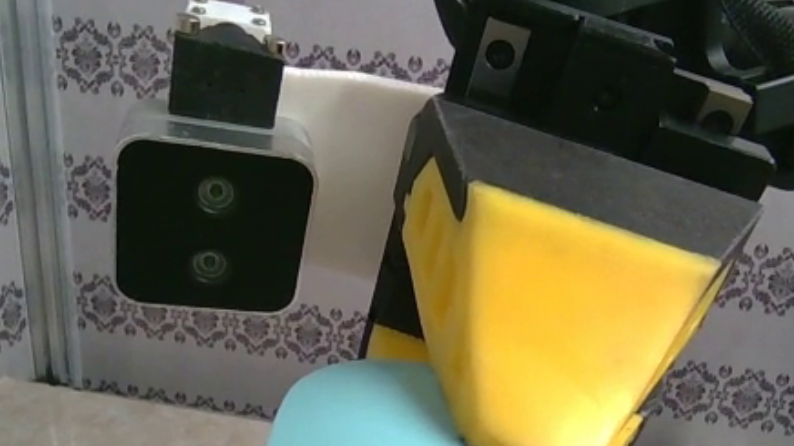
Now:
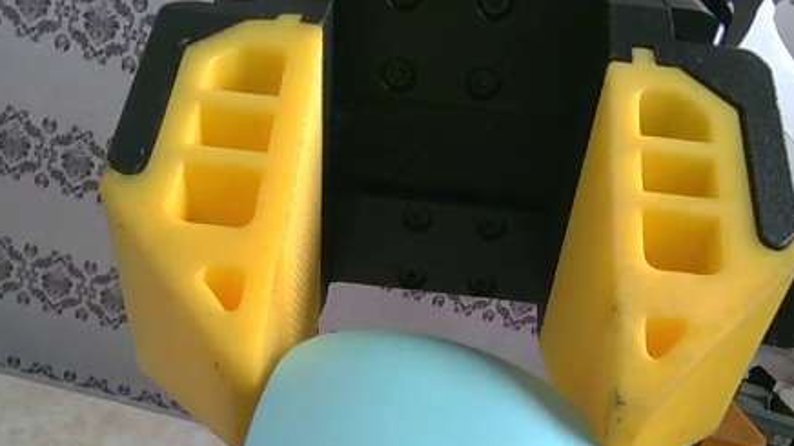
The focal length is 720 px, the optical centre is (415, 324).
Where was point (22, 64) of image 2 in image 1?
hidden
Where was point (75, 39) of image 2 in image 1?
hidden
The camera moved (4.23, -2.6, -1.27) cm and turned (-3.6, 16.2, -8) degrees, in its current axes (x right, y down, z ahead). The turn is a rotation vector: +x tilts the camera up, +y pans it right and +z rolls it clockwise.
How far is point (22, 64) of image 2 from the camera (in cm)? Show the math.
Match in image 1: hidden, so can't triangulate
Depth: about 64.9 cm
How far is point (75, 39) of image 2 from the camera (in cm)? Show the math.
Match in image 1: hidden, so can't triangulate
Depth: about 64.3 cm
